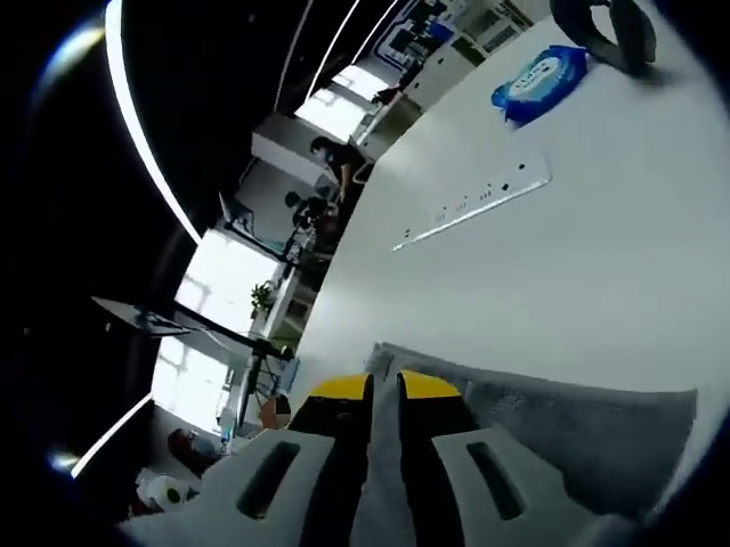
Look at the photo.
How much larger is the depth of pixel (362, 184) than that of pixel (477, 331)?
A. 3.791 metres B. 1.938 metres
=> B
Where along the depth axis is pixel (251, 274), counting from the camera?
A. 0.981 metres B. 1.997 metres C. 0.482 metres D. 4.064 metres
=> D
is pixel (262, 123) more distant from the lens than pixel (471, 296)
A. No B. Yes
=> B
Please report the distance between the lens and pixel (411, 315).
A. 0.300 metres B. 0.100 metres C. 0.174 metres
=> A
